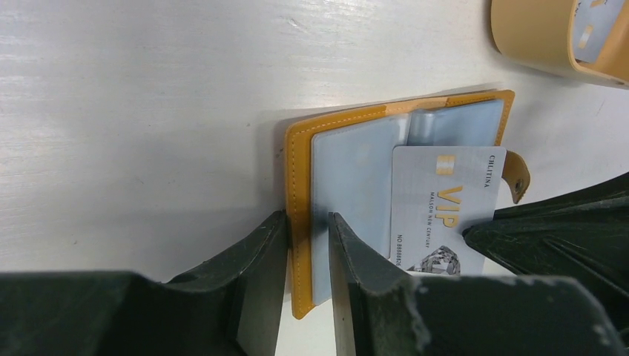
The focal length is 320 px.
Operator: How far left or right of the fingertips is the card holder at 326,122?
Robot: Right 8 millimetres.
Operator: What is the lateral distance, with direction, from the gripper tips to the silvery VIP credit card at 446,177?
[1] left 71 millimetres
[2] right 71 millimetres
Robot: [2]
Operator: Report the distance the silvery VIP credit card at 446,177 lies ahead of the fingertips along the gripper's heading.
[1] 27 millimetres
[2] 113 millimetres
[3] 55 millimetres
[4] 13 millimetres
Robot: [1]
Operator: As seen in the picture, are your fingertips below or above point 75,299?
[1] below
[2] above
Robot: [2]
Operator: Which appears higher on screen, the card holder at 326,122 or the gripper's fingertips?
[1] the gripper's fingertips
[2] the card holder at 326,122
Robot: [2]
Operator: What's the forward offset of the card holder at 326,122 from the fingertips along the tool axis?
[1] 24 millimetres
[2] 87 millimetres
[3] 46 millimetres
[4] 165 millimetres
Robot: [1]
